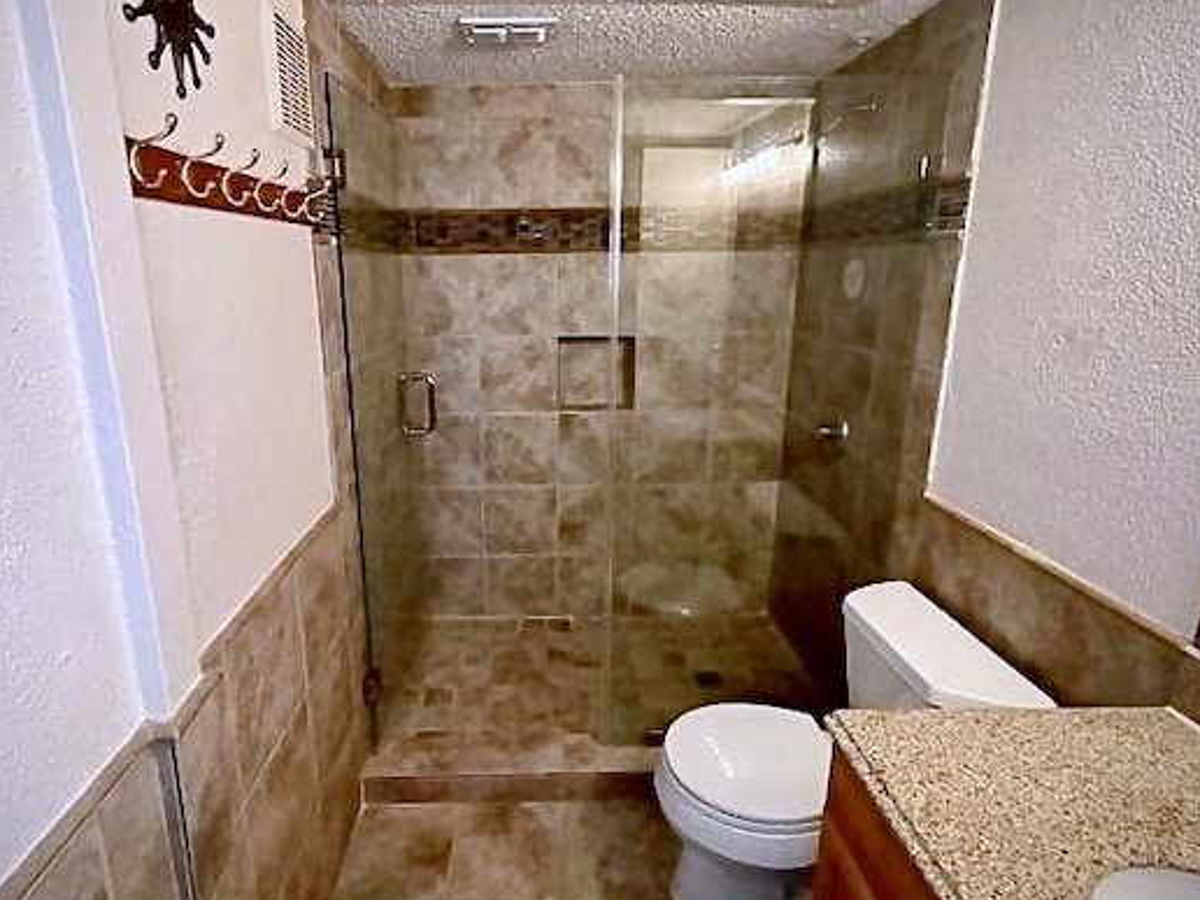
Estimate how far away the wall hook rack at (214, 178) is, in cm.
105.5
